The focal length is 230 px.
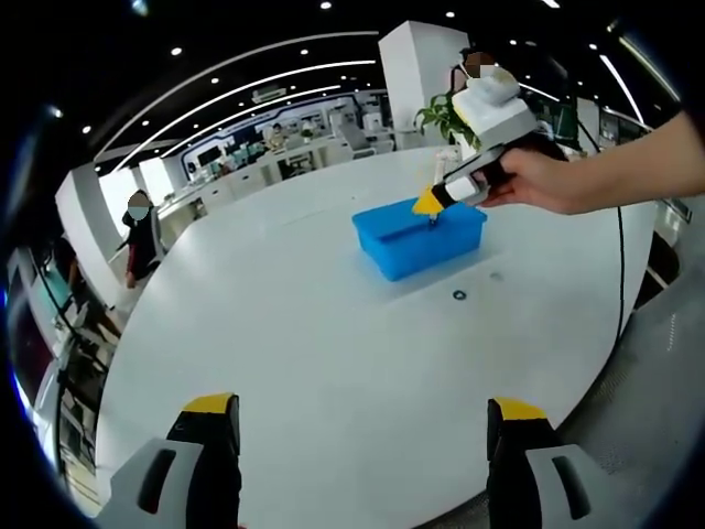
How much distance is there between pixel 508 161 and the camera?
0.543 ft

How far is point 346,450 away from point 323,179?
0.847 m

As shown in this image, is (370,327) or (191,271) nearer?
(370,327)

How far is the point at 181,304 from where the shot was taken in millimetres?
354

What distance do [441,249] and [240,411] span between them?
0.303 meters

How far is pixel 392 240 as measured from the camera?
363mm

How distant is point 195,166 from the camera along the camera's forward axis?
375.0cm

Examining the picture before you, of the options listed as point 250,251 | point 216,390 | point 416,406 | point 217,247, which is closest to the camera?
point 416,406

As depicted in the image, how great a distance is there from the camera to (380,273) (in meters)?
0.313

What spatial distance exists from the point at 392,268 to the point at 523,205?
38.9 centimetres

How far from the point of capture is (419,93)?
215.8 cm

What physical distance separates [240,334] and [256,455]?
163mm

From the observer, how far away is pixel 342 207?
1.717 feet

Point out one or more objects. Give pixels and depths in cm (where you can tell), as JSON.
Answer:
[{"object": "washer", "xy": [459, 293], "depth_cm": 25.9}, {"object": "container", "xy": [410, 236]}]

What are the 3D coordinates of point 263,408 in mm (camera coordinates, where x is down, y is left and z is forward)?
(120, 100, 190)

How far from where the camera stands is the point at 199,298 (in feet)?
1.163

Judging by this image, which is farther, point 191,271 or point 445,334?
point 191,271

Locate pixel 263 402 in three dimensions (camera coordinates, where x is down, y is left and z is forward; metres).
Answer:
(0.116, 0.101, 0.195)
